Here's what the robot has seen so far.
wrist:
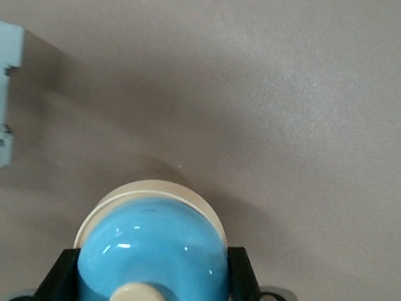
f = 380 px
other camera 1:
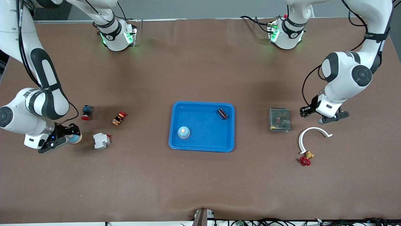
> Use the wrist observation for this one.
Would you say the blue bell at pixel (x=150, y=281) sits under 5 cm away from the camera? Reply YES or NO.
NO
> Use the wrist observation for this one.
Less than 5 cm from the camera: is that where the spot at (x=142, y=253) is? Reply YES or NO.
NO
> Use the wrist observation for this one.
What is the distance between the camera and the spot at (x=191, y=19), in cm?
18.2 cm
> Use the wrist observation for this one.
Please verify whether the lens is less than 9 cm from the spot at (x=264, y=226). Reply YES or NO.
NO
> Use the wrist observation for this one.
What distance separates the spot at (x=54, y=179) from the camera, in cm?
19.9 cm
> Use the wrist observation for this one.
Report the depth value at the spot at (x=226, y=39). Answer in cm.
18.4 cm
